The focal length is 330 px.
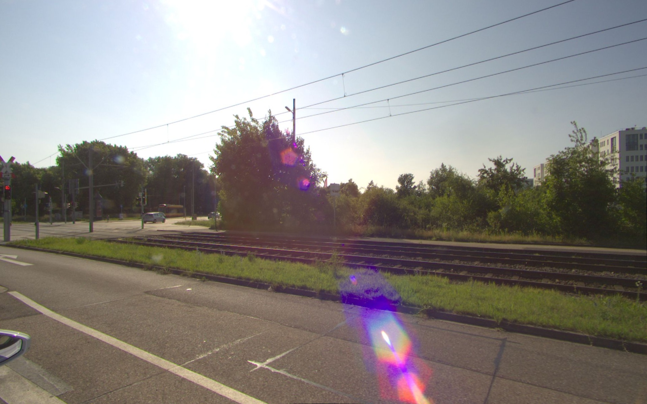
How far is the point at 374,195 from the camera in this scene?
25.2 m

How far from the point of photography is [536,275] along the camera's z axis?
846cm

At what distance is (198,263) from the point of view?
9162 mm

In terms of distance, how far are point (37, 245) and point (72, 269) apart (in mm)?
8369

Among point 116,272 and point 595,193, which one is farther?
point 595,193

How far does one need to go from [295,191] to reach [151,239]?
466 inches

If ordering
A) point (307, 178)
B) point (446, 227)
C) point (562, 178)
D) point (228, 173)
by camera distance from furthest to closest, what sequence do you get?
point (228, 173)
point (307, 178)
point (446, 227)
point (562, 178)

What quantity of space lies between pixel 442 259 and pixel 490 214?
9795 millimetres

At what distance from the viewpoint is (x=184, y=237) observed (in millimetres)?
22029

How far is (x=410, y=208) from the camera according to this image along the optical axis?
2361 centimetres

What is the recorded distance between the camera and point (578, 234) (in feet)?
55.6

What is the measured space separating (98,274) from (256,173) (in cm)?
2132

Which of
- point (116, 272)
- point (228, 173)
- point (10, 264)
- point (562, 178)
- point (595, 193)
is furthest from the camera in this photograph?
point (228, 173)

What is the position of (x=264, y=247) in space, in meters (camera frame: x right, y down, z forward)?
(-2.88, 1.83, 15.94)

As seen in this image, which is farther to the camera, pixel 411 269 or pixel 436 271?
pixel 436 271

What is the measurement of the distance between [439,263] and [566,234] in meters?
10.9

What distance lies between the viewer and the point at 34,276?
7700 mm

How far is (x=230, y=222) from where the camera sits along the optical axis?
1243 inches

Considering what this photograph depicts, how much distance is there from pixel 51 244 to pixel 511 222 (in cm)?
2391

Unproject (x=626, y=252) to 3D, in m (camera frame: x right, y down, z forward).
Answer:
(11.88, 1.66, 12.97)

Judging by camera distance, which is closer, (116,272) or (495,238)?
(116,272)

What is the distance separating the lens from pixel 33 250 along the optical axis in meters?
13.6

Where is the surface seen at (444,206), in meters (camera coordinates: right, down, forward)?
(8.72, -0.09, 23.93)
